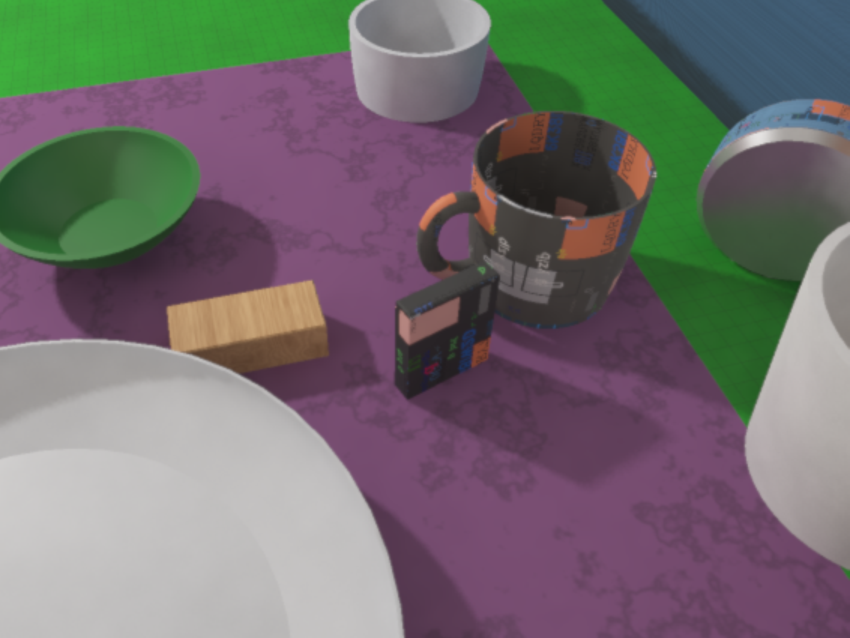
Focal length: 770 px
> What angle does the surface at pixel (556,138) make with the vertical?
Roughly 1 degree.
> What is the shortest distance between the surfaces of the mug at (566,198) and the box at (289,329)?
Roughly 5.1 centimeters.
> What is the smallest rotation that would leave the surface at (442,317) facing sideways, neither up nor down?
Roughly 0 degrees.
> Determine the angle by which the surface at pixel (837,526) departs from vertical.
Roughly 7 degrees.
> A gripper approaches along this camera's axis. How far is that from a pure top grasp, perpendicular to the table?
Roughly 42 degrees.
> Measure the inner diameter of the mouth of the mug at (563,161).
Roughly 7.6 centimeters.
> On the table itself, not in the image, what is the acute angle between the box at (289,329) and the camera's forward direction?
Roughly 71 degrees.
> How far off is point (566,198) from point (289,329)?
Roughly 16.3 centimeters.
